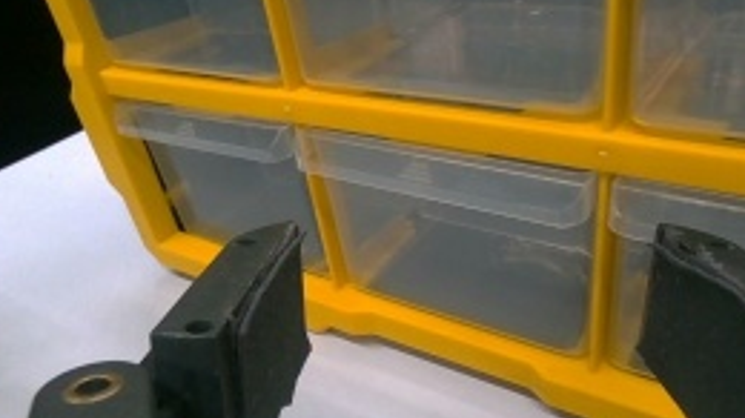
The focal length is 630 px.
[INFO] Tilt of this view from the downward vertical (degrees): 59
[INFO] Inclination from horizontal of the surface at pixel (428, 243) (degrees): 90
